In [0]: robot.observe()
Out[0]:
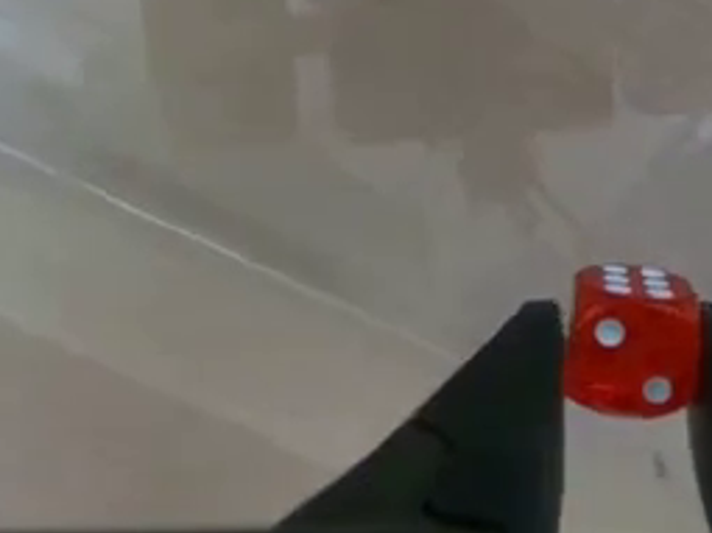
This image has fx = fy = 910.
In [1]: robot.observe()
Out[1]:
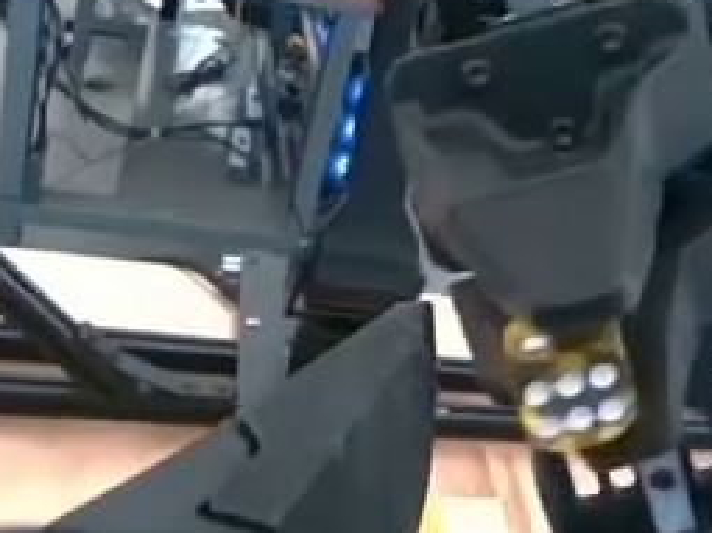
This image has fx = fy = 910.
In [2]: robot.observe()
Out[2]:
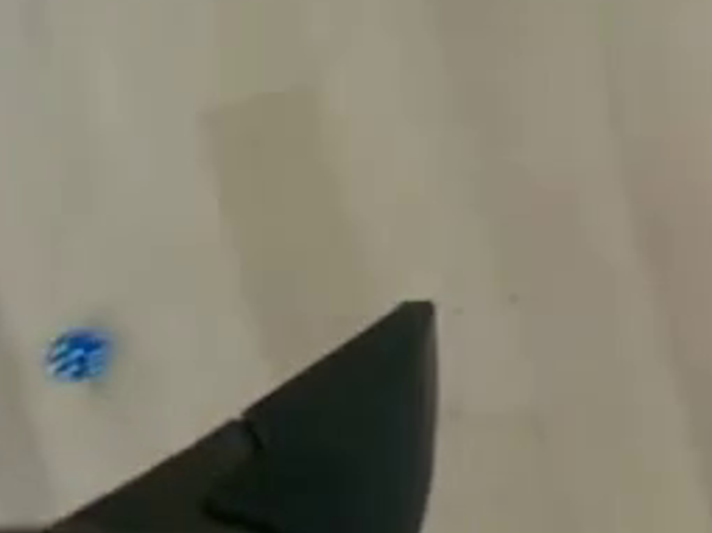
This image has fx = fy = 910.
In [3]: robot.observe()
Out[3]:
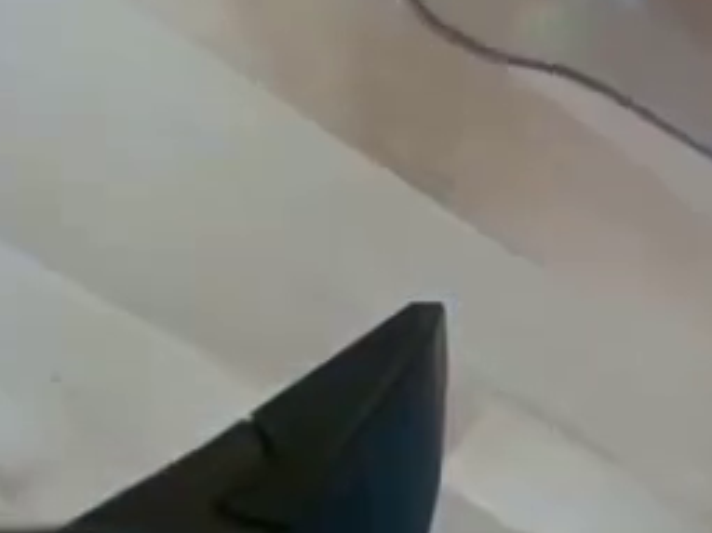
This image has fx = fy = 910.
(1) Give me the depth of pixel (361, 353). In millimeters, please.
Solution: approximately 92 mm
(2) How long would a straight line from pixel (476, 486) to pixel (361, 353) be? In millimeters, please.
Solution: approximately 259 mm
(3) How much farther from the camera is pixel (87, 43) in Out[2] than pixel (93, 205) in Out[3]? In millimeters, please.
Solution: 54 mm
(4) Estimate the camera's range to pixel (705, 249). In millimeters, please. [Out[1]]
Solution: approximately 164 mm
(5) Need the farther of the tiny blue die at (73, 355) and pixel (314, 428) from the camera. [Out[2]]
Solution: the tiny blue die at (73, 355)
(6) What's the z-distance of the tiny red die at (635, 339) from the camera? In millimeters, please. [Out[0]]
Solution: approximately 95 mm
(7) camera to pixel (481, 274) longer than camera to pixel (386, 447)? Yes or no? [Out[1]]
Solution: yes
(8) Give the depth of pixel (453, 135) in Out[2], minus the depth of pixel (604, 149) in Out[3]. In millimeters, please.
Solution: 48 mm
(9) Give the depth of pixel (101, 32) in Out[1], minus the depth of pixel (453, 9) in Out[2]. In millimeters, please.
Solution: 3058 mm
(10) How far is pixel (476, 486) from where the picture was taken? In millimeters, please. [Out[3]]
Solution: approximately 337 mm
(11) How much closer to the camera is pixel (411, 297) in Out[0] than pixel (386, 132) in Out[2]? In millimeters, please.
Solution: 157 mm
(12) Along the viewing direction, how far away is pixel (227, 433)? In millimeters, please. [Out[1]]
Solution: approximately 76 mm
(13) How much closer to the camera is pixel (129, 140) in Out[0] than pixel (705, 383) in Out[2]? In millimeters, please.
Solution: 140 mm
